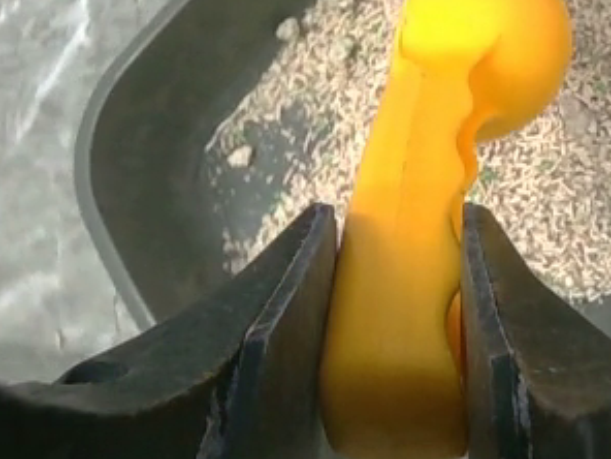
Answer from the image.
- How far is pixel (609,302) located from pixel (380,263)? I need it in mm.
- 226 millimeters
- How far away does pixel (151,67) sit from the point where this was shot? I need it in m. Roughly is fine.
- 0.37 meters
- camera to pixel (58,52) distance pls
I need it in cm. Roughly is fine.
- 46 centimeters
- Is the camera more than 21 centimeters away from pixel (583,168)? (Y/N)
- Y
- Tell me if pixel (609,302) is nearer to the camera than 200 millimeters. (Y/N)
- N
